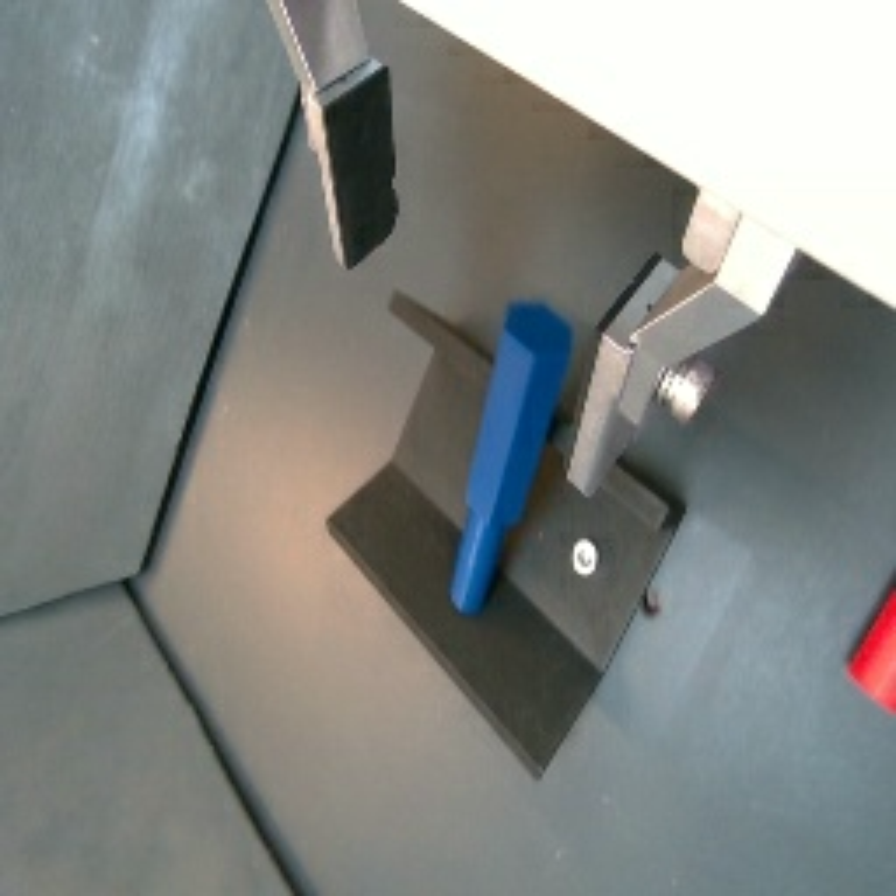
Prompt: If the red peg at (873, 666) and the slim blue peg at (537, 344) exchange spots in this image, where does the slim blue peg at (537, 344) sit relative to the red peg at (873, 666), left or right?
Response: right

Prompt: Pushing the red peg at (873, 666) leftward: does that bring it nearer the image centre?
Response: yes

